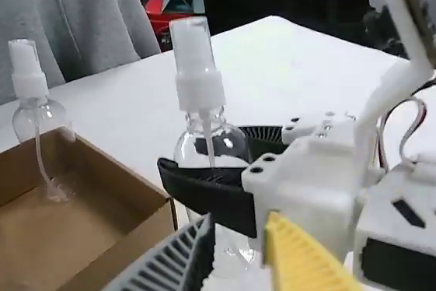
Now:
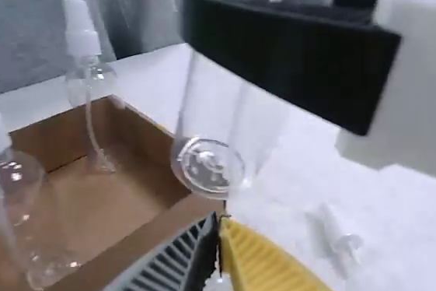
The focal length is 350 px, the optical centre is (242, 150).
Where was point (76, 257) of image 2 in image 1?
[32, 290]
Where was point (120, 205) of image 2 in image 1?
[74, 236]
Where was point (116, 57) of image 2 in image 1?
[65, 80]
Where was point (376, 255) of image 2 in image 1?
hidden
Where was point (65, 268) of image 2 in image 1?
out of view
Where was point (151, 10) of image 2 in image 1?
[101, 33]
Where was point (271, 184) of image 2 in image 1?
hidden
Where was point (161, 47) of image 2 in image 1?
[112, 68]
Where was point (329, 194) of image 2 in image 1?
hidden
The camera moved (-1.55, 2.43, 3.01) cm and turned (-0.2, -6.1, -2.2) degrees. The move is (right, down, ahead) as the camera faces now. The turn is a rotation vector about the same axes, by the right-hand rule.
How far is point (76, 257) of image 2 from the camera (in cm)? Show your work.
Same point in image 1: (32, 290)
Lens distortion: small
Without the rotation = (32, 290) rotated by (0.2, 6.1, 2.2) degrees = (75, 274)
Parallax in y = 274 - 257 = 17 px
Pixels from centre = 274 - 150 = 124 px
Depth = (focal length * move down - pixels from centre * move ahead) / parallax = (350 * 2.43 - 124 * 3.01) / 17 = (850.5 - 373.24) / 17 = 477.26 / 17 = 28.1 cm
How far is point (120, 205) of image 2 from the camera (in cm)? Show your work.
Same point in image 1: (74, 236)
Lens distortion: small
Without the rotation = (74, 236) rotated by (0.2, 6.1, 2.2) degrees = (115, 225)
Parallax in y = 225 - 205 = 20 px
Pixels from centre = 225 - 150 = 75 px
Depth = (focal length * move down - pixels from centre * move ahead) / parallax = (350 * 2.43 - 75 * 3.01) / 20 = (850.5 - 225.75) / 20 = 624.75 / 20 = 31.2 cm
